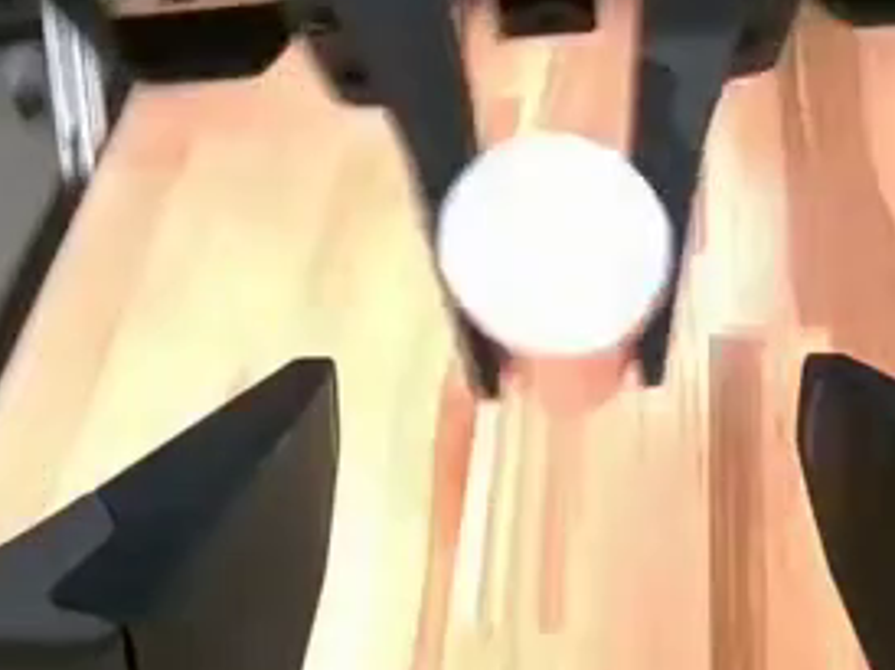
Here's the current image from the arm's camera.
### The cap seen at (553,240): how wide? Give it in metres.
0.028 metres

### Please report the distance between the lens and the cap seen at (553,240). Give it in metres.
0.124 metres

